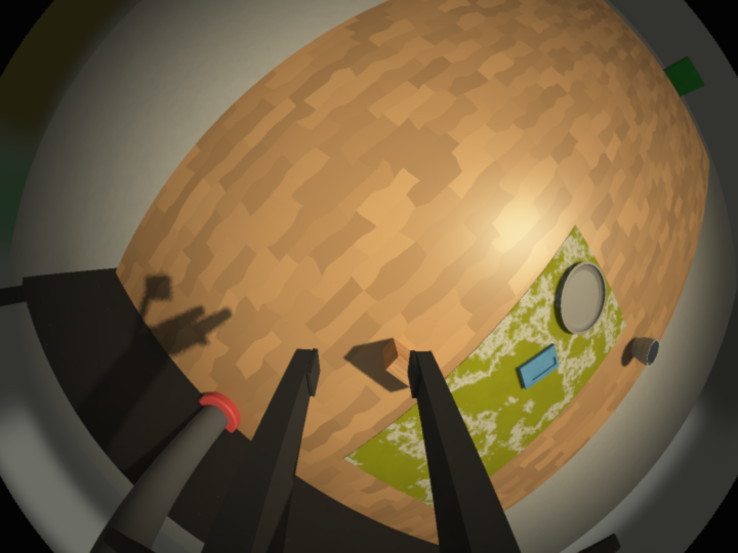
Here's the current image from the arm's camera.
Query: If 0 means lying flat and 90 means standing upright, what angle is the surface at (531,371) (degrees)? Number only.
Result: 6
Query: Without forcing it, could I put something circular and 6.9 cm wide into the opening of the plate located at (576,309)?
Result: yes
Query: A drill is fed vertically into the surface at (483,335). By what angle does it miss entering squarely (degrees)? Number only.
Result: 3
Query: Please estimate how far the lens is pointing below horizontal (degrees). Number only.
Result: 85
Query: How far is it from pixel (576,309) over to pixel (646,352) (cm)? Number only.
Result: 27.5
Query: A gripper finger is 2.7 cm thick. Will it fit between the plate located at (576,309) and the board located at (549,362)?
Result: yes
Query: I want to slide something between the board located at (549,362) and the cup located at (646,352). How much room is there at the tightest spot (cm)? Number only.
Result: 27.9
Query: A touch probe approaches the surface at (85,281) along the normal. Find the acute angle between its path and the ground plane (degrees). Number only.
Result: 0
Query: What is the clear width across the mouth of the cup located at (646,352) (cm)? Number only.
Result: 6.3
